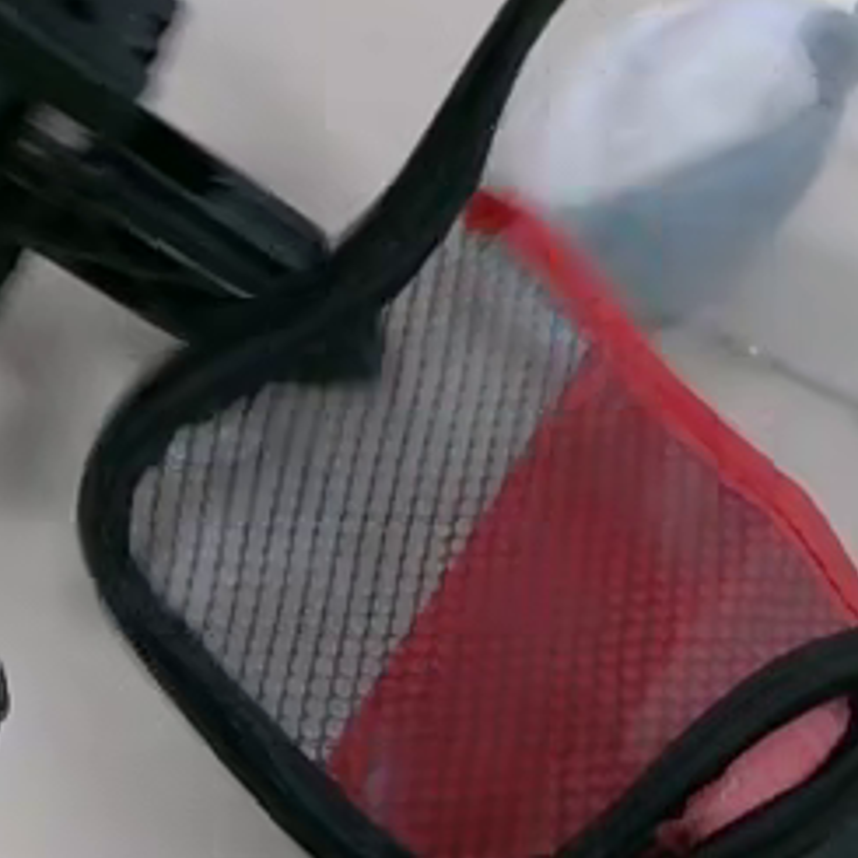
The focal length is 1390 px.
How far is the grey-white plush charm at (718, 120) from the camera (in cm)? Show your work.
True size ~ 5.7 cm
Opposite edges: (612, 31), (805, 194)
Apparent size = sqrt((805 - 612)**2 + (194 - 31)**2) = 253 px
Depth = focal length * true size / apparent size = 1390 * 5.7 / 253 = 31.3 cm
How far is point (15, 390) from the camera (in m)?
0.295
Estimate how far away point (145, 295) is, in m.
0.265
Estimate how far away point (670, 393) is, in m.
0.277
